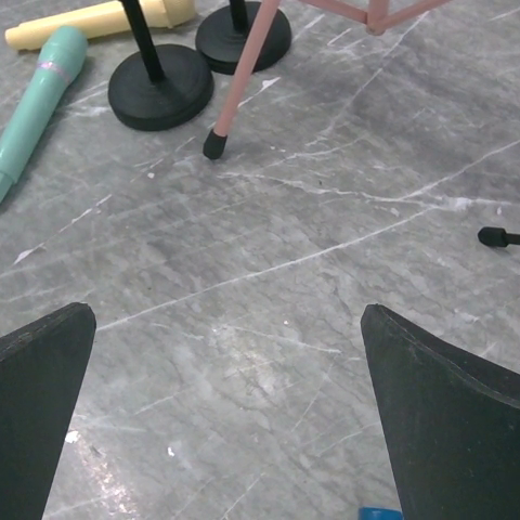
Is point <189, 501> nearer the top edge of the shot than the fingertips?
no
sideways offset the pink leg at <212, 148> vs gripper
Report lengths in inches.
0.9 in to the left
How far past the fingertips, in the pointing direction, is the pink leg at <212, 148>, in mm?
285 mm
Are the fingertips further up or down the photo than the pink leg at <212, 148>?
down
